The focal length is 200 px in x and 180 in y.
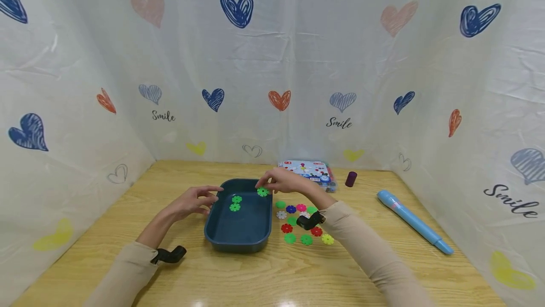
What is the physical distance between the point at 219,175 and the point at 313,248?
44.3cm

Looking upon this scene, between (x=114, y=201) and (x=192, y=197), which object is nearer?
(x=192, y=197)

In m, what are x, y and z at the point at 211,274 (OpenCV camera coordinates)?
(-0.142, 0.301, 0.444)

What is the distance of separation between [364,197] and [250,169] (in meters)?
0.439

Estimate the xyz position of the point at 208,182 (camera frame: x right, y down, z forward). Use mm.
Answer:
(-243, 117, 731)

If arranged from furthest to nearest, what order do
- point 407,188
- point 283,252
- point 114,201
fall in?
point 407,188 > point 114,201 > point 283,252

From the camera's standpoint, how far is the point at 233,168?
2.652ft

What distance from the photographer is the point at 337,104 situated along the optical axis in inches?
25.02

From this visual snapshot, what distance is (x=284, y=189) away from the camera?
47.7cm

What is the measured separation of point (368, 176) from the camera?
814mm

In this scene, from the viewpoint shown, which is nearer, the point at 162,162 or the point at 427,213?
the point at 427,213

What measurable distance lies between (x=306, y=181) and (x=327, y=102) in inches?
12.77

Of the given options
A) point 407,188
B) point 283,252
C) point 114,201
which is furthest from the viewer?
point 407,188

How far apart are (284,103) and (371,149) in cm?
39.9

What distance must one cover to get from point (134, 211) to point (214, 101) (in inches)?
17.16

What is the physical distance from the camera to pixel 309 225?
0.447m

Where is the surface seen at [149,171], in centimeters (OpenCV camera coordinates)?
(-48.0, 7.5, 75.7)

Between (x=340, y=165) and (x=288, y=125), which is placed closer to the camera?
(x=288, y=125)

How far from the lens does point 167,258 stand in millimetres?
435

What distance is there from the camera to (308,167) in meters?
0.761

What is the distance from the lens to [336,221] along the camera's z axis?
15.59 inches

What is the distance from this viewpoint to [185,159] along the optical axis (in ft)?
2.739

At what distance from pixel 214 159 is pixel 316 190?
525 mm
